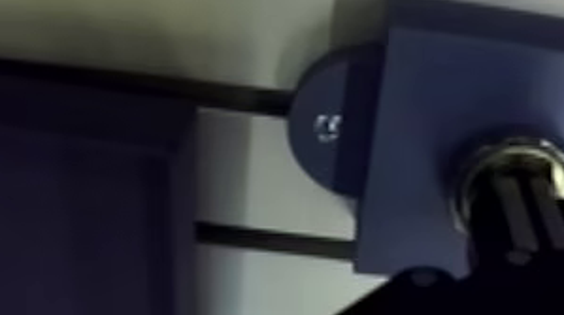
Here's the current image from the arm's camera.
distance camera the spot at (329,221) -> About 0.22m.
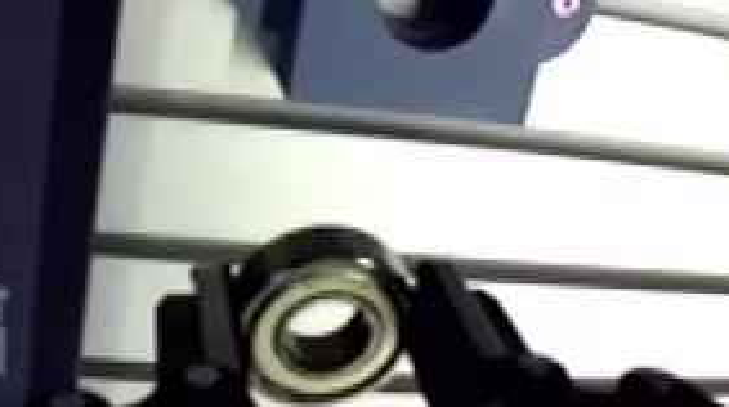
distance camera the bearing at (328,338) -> About 0.18m.
